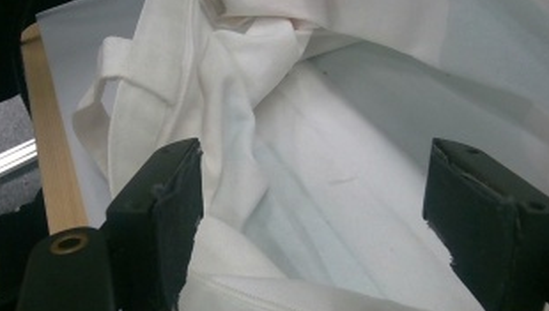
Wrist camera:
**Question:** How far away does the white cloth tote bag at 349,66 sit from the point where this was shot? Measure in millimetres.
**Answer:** 286 mm.

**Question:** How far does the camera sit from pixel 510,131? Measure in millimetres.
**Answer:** 232 mm.

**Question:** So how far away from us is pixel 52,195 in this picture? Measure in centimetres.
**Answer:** 27.2 cm.

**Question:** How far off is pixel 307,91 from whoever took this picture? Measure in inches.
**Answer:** 10.9 in.

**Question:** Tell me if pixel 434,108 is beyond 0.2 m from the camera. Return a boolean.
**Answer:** True

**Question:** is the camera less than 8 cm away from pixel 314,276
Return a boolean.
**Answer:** False

